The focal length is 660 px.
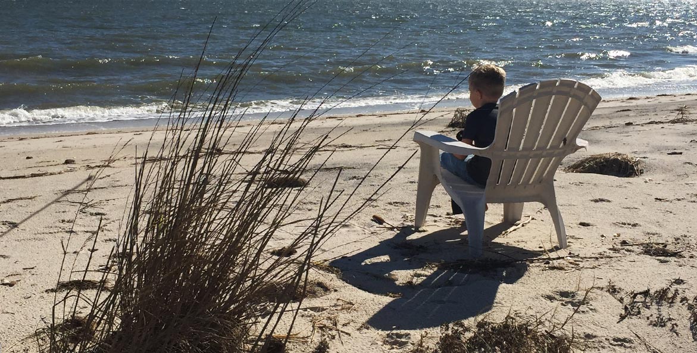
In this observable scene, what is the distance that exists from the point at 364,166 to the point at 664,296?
2.91 metres

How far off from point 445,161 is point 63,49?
1555 cm

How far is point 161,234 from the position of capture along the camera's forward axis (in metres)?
2.13

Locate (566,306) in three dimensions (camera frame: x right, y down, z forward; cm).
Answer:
(92, 55, 278)

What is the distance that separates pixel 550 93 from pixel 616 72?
45.4 ft

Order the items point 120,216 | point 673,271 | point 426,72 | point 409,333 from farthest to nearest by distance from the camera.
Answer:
point 426,72, point 120,216, point 673,271, point 409,333

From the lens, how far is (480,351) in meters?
2.40

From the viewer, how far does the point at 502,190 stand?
3.44 meters

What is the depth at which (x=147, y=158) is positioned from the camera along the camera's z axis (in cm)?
599

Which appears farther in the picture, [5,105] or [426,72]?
[426,72]

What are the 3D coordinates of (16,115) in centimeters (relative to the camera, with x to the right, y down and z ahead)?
(-501, -92, 988)

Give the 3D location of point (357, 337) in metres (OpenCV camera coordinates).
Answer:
(0.03, 0.62, 2.52)

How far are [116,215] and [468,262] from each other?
217 cm

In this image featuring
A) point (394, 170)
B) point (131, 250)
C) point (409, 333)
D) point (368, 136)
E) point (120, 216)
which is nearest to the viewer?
point (131, 250)

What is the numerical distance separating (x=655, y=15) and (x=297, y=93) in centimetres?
3392

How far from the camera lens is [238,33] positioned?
2259 centimetres

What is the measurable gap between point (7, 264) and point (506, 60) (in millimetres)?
15856

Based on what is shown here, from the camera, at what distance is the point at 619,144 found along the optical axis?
19.7ft

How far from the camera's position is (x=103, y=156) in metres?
6.36

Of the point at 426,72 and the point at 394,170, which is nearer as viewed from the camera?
the point at 394,170

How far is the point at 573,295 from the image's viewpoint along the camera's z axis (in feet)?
9.48

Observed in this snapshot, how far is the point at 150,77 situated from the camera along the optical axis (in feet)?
44.7

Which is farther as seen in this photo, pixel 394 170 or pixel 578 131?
pixel 394 170
